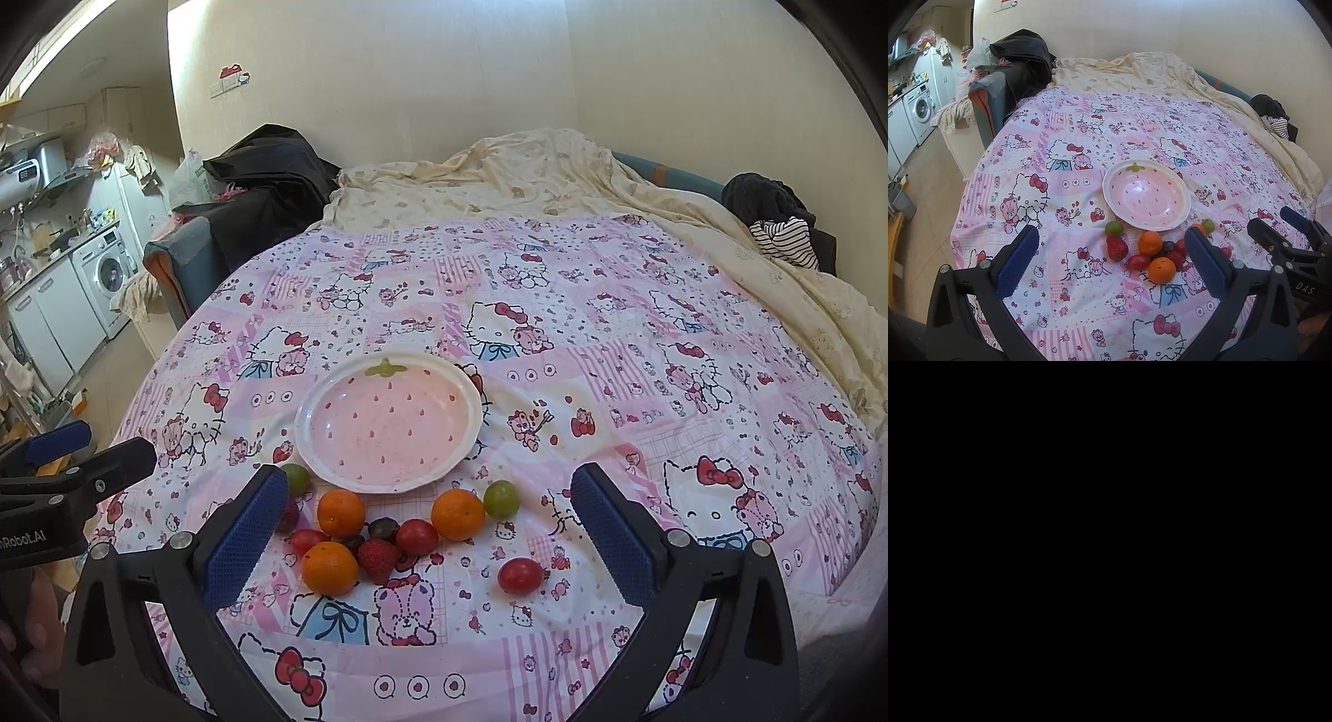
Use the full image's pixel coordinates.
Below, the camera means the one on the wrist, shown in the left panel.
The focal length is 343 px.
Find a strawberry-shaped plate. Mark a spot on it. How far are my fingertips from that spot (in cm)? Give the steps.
Where the fingertips would meet: at (432, 463), depth ≈ 12.9 cm
Strawberry-shaped plate: at (388, 425), depth ≈ 37.3 cm
Forward = object depth − fingertip depth = 37.3 − 12.9 = 24.4 cm
Right of the fingertips ≈ -4.6 cm
Down from the fingertips ≈ 2.6 cm
Straight-line distance = √(forward² + right² + down²) = √(24.4² + (-4.6)² + 2.6²) = 25.0 cm
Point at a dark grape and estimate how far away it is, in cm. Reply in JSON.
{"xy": [384, 525], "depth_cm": 26.5}
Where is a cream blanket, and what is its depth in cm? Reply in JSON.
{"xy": [500, 178], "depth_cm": 119.4}
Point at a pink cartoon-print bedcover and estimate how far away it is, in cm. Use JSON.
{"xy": [611, 356], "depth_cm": 38.3}
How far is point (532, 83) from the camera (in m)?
1.192
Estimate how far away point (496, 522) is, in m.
0.268
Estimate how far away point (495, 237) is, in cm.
75.0
